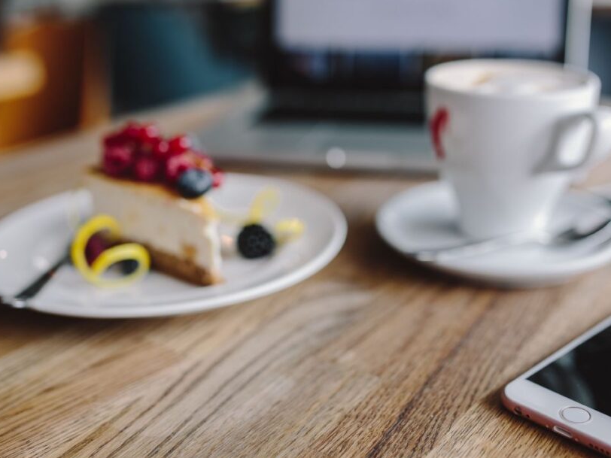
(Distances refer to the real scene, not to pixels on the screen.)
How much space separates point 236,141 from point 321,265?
17.5 inches

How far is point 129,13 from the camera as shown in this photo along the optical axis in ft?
8.07

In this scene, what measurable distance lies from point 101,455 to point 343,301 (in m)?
0.22

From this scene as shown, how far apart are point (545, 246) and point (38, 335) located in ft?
1.33

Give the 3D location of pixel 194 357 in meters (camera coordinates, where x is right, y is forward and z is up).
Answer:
(-0.07, 0.44, -0.09)

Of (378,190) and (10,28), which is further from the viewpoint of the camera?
(10,28)

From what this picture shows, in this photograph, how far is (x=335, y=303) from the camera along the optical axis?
50cm

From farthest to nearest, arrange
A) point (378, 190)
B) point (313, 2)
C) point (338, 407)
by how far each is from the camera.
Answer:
point (313, 2)
point (378, 190)
point (338, 407)

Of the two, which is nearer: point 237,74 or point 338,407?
point 338,407

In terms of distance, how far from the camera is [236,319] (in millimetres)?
486

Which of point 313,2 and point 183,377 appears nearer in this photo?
point 183,377

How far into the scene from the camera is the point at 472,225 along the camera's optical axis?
1.91 ft

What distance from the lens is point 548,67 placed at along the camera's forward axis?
0.60 metres

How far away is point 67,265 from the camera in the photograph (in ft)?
1.77

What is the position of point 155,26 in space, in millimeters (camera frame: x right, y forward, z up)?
(-552, 2426, 745)

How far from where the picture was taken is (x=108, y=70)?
7.31 ft

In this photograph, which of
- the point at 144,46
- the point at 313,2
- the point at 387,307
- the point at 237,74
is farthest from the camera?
the point at 237,74

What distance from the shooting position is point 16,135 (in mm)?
1482

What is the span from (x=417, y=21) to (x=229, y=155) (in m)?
0.38

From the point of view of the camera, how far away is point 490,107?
1.71ft

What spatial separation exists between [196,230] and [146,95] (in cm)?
211

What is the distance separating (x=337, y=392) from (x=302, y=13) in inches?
30.4

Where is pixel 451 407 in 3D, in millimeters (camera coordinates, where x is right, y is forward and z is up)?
(84, 378, -103)
